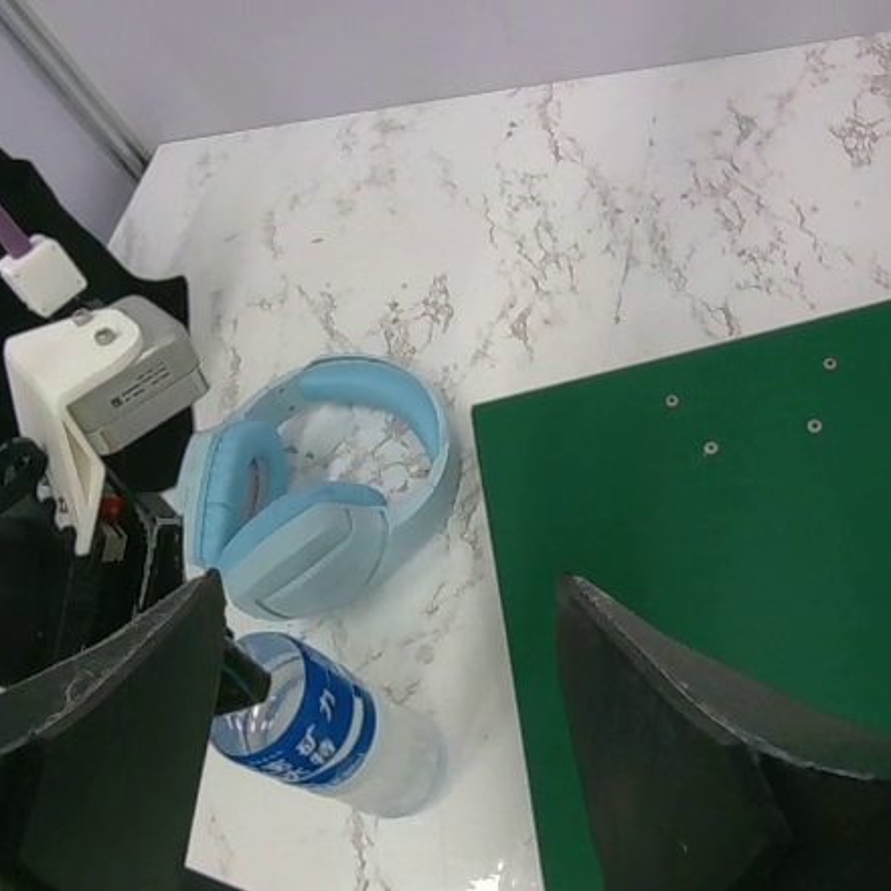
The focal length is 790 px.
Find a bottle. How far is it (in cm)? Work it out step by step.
Pixel: (322, 734)
Opposite edges: (308, 791), (354, 676)
Size in the image = sqrt((354 - 308)^2 + (791 - 676)^2) = 124 px
Physical size: about 5.9 cm
Distance from the camera = focal length * physical size / size in the image = 790 * 5.9 / 124 = 37.6 cm
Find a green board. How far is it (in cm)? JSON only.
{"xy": [813, 497], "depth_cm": 41.2}
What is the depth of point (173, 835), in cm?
11.6
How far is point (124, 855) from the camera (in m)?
0.096
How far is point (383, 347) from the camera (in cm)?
65.2
